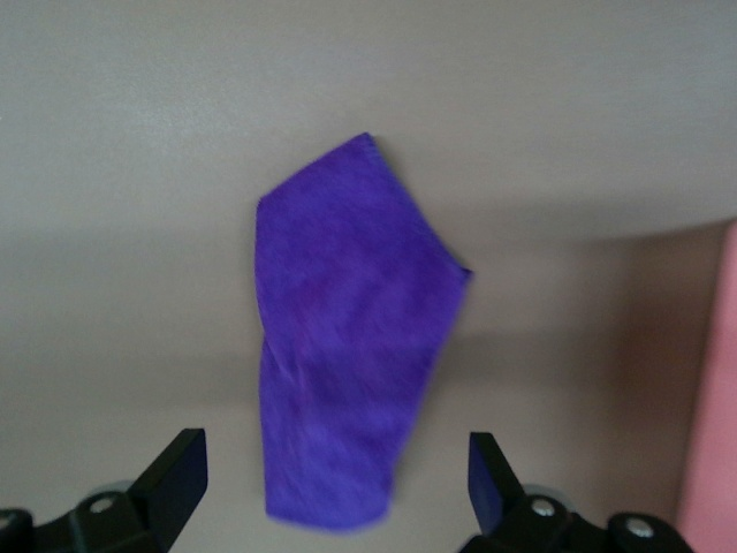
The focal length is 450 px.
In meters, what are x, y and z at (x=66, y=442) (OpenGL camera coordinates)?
(-0.210, -0.114, -0.304)

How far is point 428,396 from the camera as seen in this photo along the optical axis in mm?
282

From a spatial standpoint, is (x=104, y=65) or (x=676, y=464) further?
(x=676, y=464)

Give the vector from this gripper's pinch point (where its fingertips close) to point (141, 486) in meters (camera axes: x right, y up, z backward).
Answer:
(-0.049, 0.006, 0.049)

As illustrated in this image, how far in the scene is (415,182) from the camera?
9.73 inches

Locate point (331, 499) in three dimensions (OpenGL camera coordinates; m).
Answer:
(-0.024, -0.132, -0.266)

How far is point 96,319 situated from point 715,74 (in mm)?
376

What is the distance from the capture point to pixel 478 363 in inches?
10.76

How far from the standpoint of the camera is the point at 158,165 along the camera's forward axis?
25.2cm

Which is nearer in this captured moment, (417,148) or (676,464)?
(417,148)

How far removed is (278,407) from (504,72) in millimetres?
225

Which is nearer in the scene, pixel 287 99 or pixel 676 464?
pixel 287 99

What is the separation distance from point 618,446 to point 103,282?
1.114ft

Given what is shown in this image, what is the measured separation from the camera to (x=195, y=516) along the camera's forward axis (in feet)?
1.034

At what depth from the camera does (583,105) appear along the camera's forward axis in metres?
0.232

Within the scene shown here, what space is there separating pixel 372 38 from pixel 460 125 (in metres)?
0.063

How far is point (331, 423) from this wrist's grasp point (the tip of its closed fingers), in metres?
0.092

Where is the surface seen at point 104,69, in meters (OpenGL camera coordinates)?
(-0.145, 0.113, -0.240)

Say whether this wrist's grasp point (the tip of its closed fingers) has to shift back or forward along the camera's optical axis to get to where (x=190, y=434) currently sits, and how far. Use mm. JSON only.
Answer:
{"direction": "back", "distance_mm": 23}

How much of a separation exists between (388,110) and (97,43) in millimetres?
160

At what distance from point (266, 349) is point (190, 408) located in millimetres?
75

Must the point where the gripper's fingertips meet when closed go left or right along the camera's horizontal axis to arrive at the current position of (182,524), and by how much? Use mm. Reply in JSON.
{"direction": "left", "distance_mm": 46}

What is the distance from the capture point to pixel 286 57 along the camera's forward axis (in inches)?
9.19

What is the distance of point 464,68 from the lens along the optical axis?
230mm

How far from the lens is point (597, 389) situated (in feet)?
0.895
